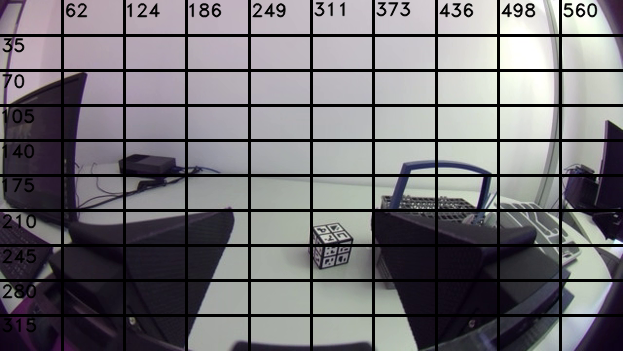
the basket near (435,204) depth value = 15.1 in
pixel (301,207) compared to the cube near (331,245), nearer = the cube near (331,245)
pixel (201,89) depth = 29.2 in
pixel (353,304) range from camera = 11.3 in
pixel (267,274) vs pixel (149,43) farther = pixel (149,43)
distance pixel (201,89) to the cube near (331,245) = 27.8 in
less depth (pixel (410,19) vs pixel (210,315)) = pixel (210,315)
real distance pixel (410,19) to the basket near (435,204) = 26.4 in
